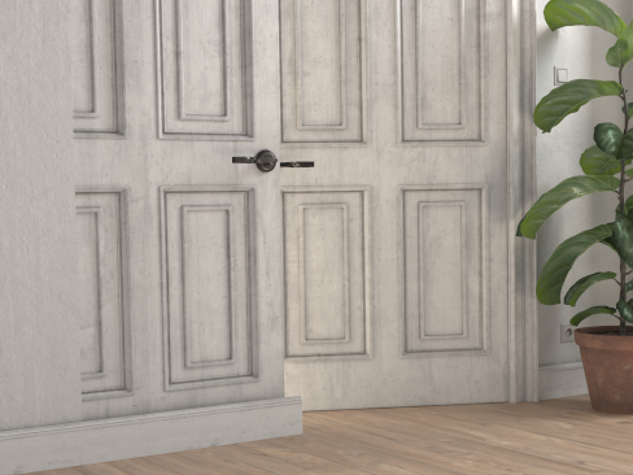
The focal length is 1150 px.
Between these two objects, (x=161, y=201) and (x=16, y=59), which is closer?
(x=16, y=59)

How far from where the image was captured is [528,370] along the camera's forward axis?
4.75 meters

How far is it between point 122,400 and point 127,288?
37cm

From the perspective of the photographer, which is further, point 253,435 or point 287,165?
point 287,165

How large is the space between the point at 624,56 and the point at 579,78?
16.5 inches

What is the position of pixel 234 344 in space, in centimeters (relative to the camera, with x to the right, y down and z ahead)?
(-29, 38, 405)

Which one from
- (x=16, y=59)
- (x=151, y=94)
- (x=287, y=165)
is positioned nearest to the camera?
(x=16, y=59)

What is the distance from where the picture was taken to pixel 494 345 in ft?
15.5

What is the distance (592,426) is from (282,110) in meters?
1.69

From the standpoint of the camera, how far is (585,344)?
4.46 m

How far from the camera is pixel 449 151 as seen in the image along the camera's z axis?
15.3 feet

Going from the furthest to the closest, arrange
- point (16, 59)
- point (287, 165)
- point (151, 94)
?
point (287, 165) → point (151, 94) → point (16, 59)

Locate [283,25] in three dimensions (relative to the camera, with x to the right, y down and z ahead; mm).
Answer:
(-131, -834, 4564)

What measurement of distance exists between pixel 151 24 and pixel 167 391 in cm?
124

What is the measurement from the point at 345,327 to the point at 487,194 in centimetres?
79

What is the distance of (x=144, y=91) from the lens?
3.85 meters

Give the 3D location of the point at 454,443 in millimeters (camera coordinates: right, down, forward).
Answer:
(475, 707, 3940)

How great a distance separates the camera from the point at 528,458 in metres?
3.68

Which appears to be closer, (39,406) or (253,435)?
(39,406)

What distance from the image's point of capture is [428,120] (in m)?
4.68

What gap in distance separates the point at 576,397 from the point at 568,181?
3.19 ft

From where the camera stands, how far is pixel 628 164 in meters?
4.74

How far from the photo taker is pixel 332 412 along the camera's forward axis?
4580 mm
